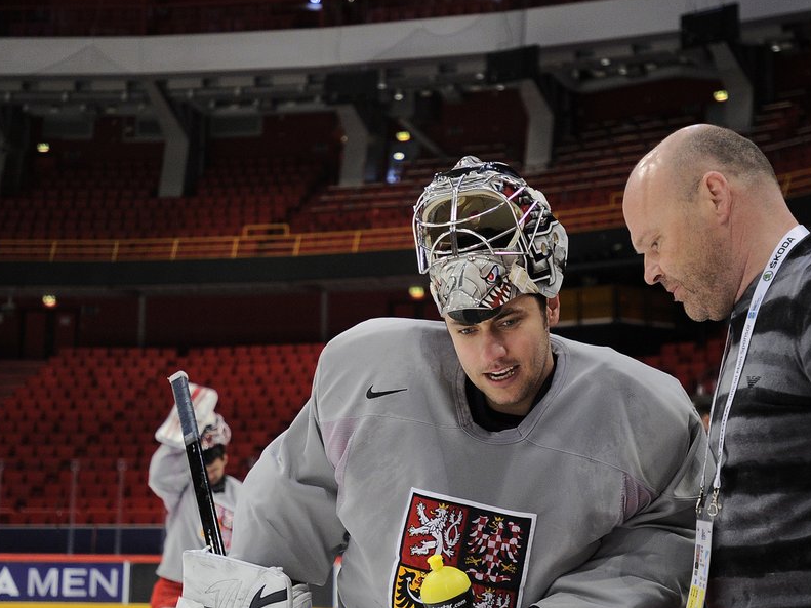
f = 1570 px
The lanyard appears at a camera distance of 2.01 m.
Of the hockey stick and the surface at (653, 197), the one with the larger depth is the hockey stick.
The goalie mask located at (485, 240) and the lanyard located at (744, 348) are 0.43 m apart.
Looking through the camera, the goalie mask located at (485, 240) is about 2.22 m away.
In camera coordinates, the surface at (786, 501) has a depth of 1.91 m.
